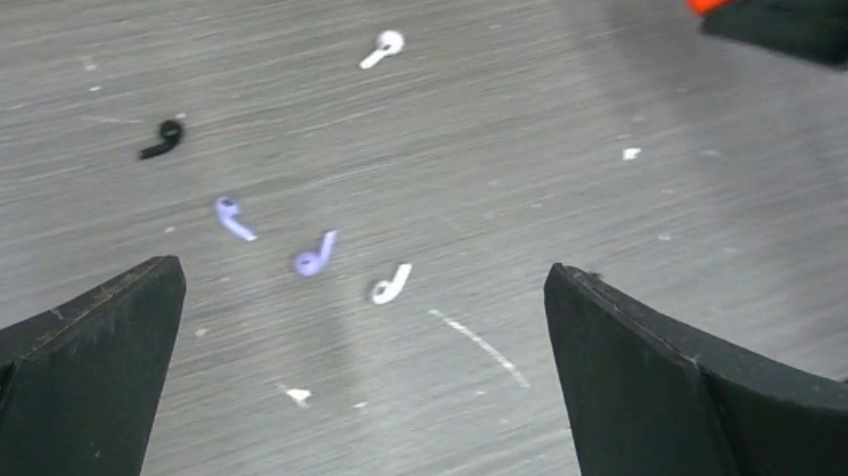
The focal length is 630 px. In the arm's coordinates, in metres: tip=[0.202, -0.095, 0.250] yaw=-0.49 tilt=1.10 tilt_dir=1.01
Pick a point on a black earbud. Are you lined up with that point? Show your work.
Black earbud: at (171, 131)
Going straight down, the gripper lands at: (311, 311)
Offset right in the image ~ -0.090 m
Offset up in the image ~ 0.109 m
Image right, in the arm's axes = (cos(yaw), sin(yaw)) = (cos(-0.49), sin(-0.49)) = (0.882, -0.471)
Image up, in the arm's axes = (-sin(yaw), cos(yaw)) = (0.471, 0.882)
Move = offset right * image right + offset up * image up = -0.090 * (0.882, -0.471) + 0.109 * (0.471, 0.882) = (-0.028, 0.139) m
Target = tip + move = (0.202, -0.095) + (-0.028, 0.139) = (0.174, 0.044) m
Length of the move = sqrt((-0.028)**2 + 0.139**2) = 0.142 m
Lined up (within 0.02 m)? 0.142 >= 0.02, so no
